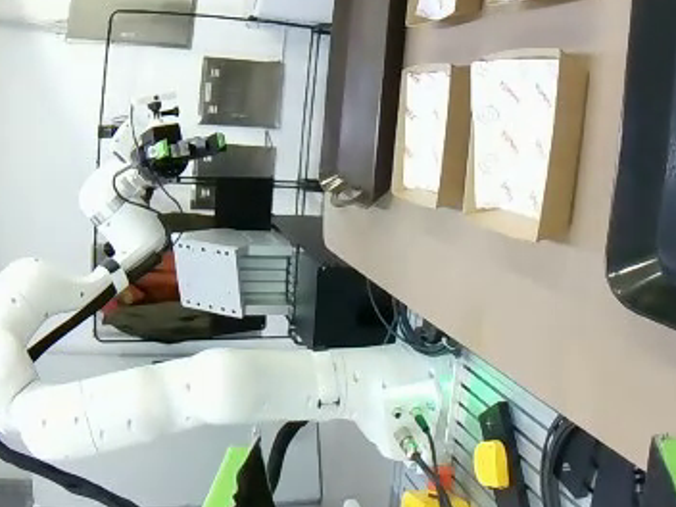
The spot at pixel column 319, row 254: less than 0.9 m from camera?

nope

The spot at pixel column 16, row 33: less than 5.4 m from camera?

yep

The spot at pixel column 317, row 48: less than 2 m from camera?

nope

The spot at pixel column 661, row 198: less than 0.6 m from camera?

yep

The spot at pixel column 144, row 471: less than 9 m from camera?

yep

